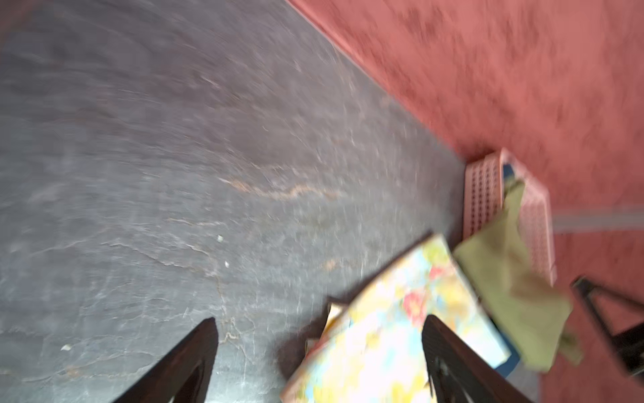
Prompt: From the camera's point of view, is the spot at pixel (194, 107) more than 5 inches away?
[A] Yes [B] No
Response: [A]

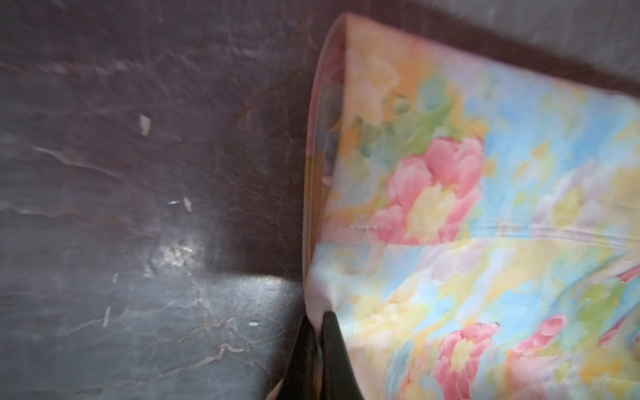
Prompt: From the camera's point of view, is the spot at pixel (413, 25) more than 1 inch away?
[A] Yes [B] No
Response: [A]

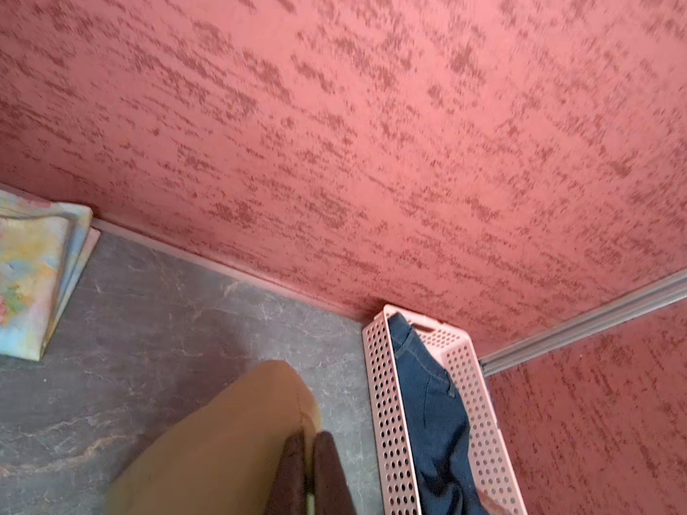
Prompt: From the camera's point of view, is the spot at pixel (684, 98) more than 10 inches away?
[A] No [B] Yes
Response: [B]

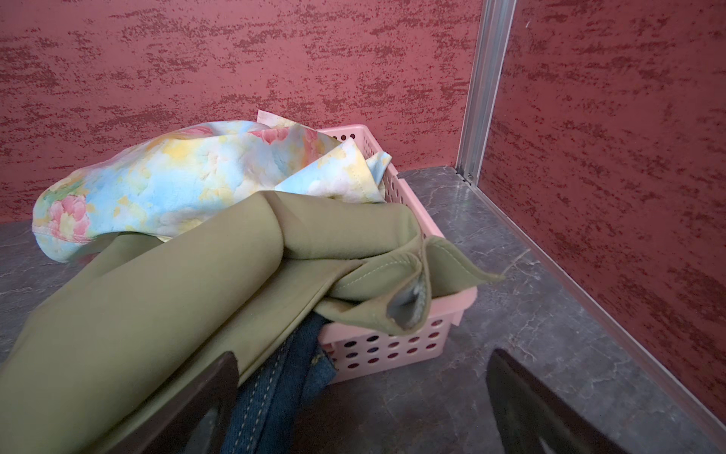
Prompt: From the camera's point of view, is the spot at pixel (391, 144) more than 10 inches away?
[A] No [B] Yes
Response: [B]

